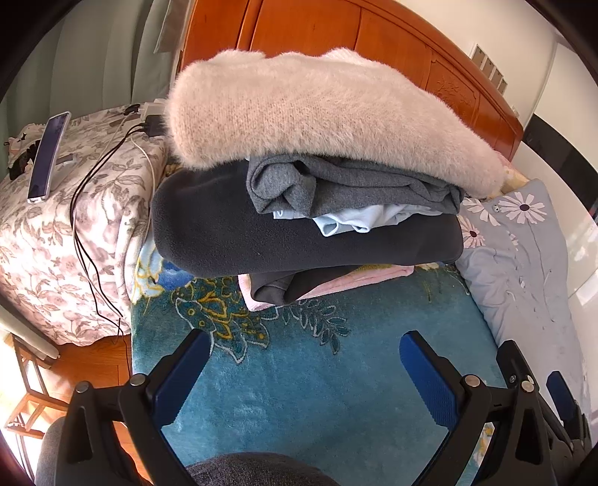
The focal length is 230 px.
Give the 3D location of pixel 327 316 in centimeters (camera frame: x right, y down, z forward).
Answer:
(3.5, 7.5, 30.8)

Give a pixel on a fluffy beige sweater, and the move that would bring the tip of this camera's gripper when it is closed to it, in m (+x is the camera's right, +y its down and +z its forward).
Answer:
(318, 108), offset (0.009, -0.118, -0.026)

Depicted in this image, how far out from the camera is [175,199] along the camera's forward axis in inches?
5.65

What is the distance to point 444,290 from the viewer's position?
0.424 meters

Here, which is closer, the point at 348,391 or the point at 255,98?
the point at 255,98

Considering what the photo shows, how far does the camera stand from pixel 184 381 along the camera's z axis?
0.248 ft

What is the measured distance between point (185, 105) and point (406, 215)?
202 millimetres

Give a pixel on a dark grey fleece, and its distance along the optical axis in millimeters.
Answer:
(262, 239), 163 millimeters

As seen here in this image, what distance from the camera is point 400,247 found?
0.218m

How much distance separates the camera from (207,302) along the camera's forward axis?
262 millimetres

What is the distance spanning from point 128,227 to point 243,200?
236 mm

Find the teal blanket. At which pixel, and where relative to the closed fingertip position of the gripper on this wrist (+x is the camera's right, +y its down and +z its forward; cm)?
(299, 374), offset (-0.3, 9.5, 11.2)

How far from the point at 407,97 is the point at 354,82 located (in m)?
0.047

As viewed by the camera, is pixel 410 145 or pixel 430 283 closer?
pixel 410 145

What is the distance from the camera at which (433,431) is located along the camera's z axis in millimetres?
223

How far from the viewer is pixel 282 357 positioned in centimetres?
25.0

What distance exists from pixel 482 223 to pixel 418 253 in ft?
1.969

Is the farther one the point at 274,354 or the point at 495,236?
the point at 495,236

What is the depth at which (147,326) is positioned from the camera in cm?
22.5

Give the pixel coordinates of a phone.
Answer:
(49, 157)

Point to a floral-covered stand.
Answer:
(56, 243)

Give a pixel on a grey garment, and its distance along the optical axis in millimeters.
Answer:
(355, 187), 160 millimeters

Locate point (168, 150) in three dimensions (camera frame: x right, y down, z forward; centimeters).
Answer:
(-30.4, -25.3, 41.1)
